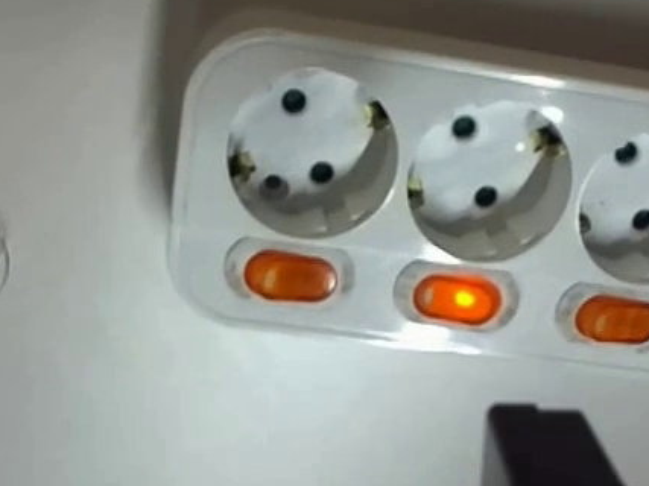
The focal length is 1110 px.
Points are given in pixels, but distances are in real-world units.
Checking: how far is the spot at (552, 166) from the spot at (175, 383)? -> About 0.122 m
how far away is the spot at (567, 468) from the spot at (257, 430) -> About 0.191 m
between the spot at (41, 465) and the spot at (552, 166) which is further from camera -> The spot at (41, 465)
